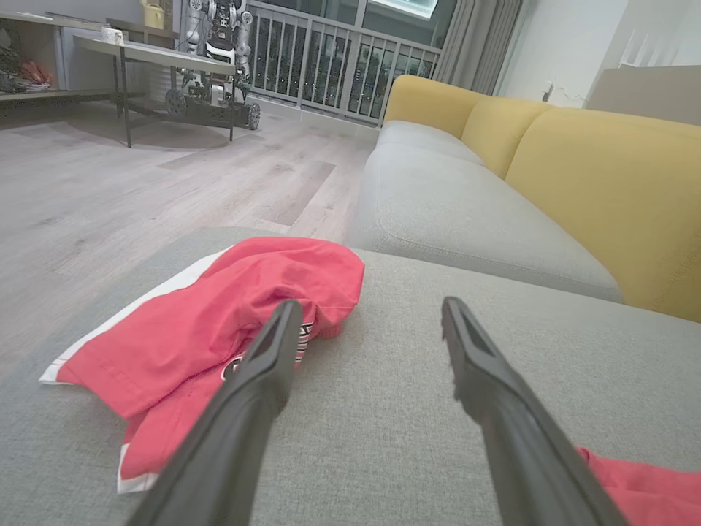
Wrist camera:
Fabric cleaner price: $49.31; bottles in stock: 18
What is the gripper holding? Nothing; it's open and empty.
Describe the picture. An open gripper reaches over a grey padded surface with red cloth on it, with a grey and yellow sofa, a table and a wheeled robot in the room beyond.
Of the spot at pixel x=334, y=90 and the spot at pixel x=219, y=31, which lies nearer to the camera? the spot at pixel x=219, y=31
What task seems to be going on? The robot seems to be about to pick up or tidy cloth items from a grey padded surface.
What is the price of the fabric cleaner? The fabric cleaner costs $49.31.
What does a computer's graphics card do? It processes and renders the images shown on the display.
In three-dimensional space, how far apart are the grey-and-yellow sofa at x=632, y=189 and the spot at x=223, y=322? 957 mm
